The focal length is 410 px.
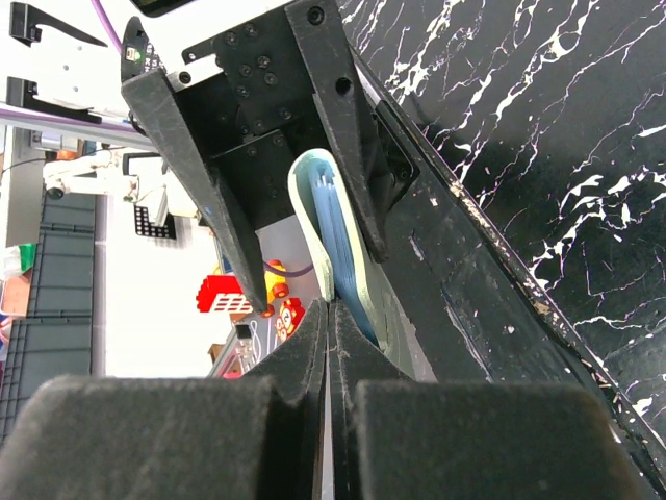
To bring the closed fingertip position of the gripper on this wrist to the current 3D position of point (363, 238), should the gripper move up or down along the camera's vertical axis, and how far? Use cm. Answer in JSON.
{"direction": "up", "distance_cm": 2.6}

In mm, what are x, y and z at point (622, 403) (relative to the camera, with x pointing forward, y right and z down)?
(266, 191, 98)

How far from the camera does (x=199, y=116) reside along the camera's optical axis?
0.203m

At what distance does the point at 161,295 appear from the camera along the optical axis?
249.1cm

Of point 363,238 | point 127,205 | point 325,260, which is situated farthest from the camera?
point 127,205

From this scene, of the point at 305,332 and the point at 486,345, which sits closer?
the point at 305,332

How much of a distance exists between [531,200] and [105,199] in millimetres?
2971

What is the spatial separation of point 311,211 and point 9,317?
2.459m

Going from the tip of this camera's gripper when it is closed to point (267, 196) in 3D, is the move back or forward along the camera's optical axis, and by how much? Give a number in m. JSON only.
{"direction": "forward", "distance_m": 0.078}

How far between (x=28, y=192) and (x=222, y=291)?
1.990ft

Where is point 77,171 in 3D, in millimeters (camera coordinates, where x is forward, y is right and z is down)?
(1242, -787, -254)

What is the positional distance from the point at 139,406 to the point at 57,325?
252.3 cm

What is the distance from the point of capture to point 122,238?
8.593ft

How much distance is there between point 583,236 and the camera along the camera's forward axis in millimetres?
292

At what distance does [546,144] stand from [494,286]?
12.4 centimetres

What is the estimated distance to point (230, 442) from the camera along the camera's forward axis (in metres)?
0.030

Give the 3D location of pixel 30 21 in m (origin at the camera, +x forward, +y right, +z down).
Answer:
(0.362, -0.271, -0.208)

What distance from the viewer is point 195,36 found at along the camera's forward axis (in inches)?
7.35

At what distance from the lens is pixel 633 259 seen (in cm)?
26.5

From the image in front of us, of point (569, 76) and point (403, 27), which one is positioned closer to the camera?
point (569, 76)

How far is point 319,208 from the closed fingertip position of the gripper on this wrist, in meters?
0.041

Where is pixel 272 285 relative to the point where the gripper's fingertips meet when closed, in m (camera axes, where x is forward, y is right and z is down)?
(0.521, -0.099, 0.032)

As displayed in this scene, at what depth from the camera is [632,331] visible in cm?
26.3

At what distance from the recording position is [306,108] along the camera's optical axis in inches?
8.21

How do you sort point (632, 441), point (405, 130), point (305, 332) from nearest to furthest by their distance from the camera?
point (305, 332)
point (632, 441)
point (405, 130)

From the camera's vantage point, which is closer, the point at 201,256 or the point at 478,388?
the point at 478,388

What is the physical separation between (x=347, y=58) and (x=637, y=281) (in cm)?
23.3
